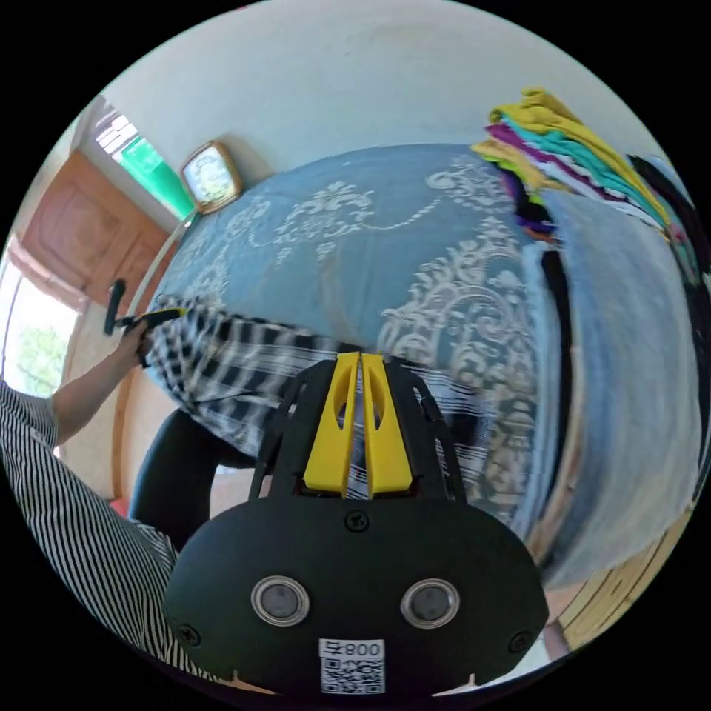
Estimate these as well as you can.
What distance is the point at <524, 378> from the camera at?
Approximately 0.174 m.
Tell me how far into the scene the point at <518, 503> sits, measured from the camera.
That's 0.134 m.
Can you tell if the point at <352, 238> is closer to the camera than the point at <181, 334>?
yes
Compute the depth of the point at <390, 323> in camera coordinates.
Somewhere near 0.241 m.
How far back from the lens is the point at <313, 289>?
I'd estimate 0.297 m.
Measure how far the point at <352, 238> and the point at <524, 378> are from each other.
Approximately 0.318 m.
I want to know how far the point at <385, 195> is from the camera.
About 0.331 m.
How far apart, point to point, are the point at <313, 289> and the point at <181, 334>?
Estimated: 0.354 m.
